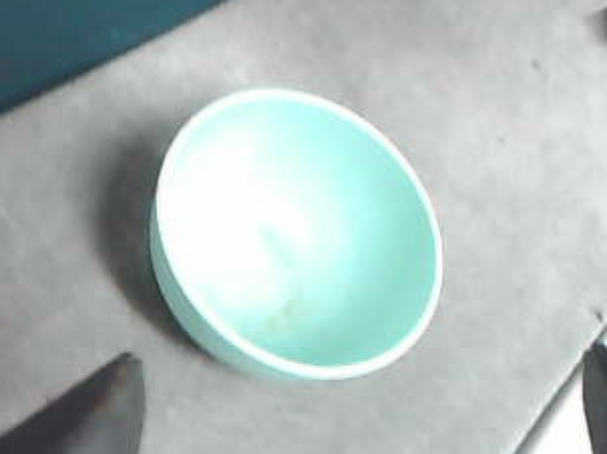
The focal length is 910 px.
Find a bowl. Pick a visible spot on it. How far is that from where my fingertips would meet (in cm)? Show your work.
Where the fingertips would meet: pixel (374, 374), depth ≈ 12.3 cm
Bowl: pixel (296, 236), depth ≈ 41.2 cm
Forward = object depth - fingertip depth = 41.2 - 12.3 = 28.9 cm
Right of the fingertips ≈ -3.3 cm
Down from the fingertips ≈ 0.7 cm
Total distance = sqrt(forward^2 + right^2 + down^2) = sqrt(28.9^2 + (-3.3)^2 + 0.7^2) = 29.1 cm
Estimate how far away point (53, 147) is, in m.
0.375
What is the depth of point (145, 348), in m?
0.354
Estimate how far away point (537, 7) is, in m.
0.590
